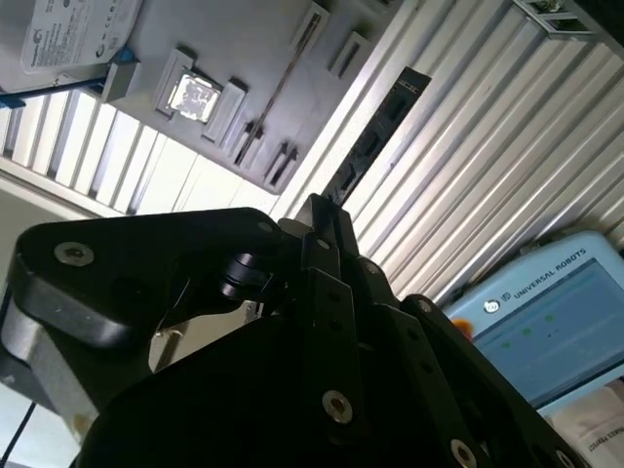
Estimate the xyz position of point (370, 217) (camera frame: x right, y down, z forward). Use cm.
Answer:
(6.0, -1.6, 39.2)

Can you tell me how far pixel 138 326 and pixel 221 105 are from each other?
291 millimetres

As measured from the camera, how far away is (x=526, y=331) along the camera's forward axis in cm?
42.5

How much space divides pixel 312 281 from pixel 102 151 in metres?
0.343

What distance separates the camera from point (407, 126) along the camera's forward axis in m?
0.348

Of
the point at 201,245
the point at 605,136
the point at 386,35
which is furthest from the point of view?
the point at 605,136

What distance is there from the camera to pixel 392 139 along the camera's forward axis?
355 mm

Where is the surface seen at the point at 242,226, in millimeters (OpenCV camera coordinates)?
(-19, -2, 106)

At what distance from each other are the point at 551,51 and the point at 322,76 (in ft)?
0.629

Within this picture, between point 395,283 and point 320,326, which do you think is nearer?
point 320,326

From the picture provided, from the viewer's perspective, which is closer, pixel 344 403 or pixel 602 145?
pixel 344 403

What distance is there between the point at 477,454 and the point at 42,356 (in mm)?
77

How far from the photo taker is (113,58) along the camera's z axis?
29.6 cm

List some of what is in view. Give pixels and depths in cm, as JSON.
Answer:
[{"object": "ram", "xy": [375, 127], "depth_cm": 14.6}]

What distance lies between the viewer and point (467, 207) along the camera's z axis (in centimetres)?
38.6

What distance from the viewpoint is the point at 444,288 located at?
43.3 centimetres

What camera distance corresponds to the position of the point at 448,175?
0.370 meters

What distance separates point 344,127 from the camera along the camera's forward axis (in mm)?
348
